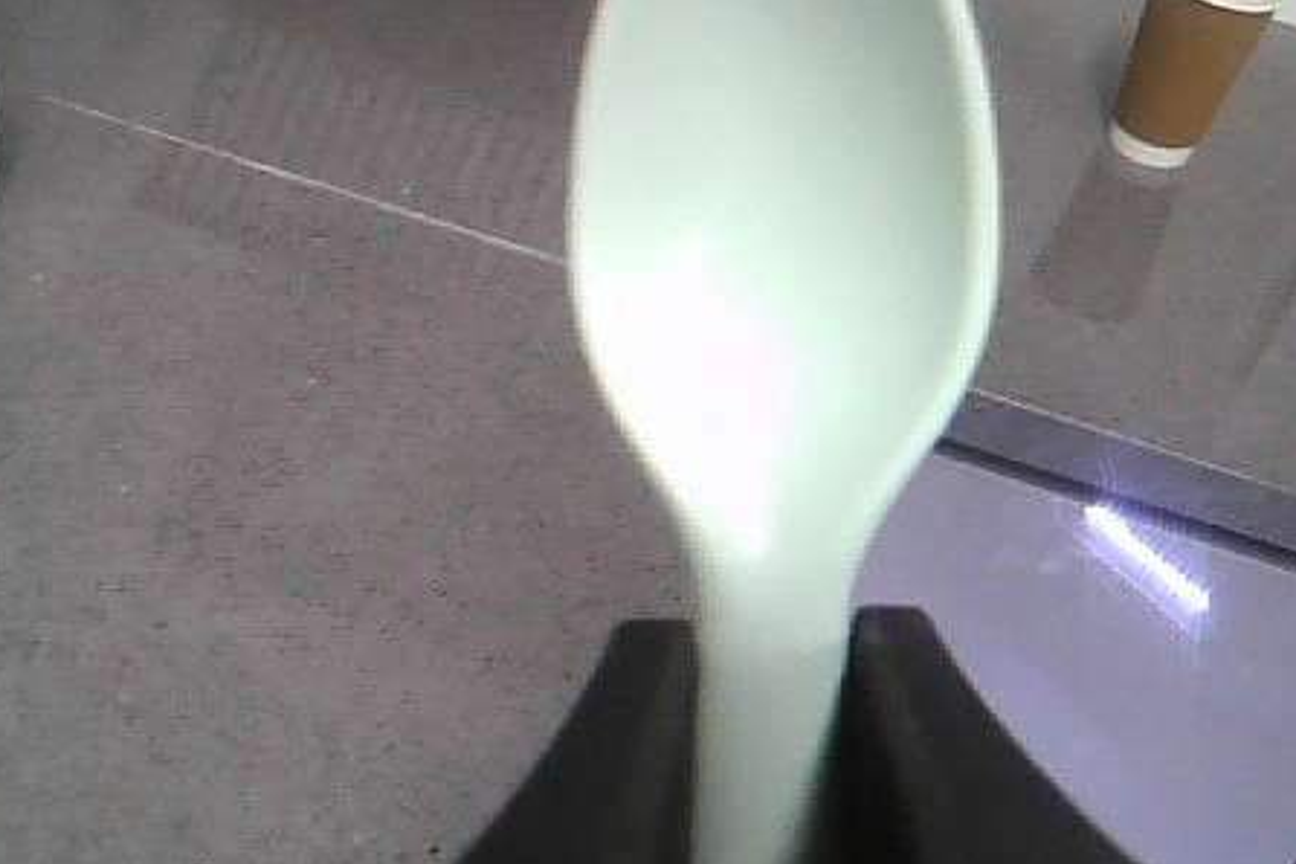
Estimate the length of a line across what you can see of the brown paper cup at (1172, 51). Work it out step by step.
Physical size: about 7.0 cm
Opposite edges: (1136, 41), (1239, 71)
Apparent size = sqrt((1239 - 1136)^2 + (71 - 41)^2) = 107 px
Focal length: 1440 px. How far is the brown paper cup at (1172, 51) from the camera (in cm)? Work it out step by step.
Depth = focal length * physical size / apparent size = 1440 * 7.0 / 107 = 94.2 cm
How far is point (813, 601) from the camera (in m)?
0.118
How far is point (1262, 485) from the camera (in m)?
0.778
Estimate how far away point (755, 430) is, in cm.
13.3
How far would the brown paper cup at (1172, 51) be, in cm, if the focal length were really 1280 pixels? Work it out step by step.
Depth = focal length * physical size / apparent size = 1280 * 7.0 / 107 = 83.7 cm
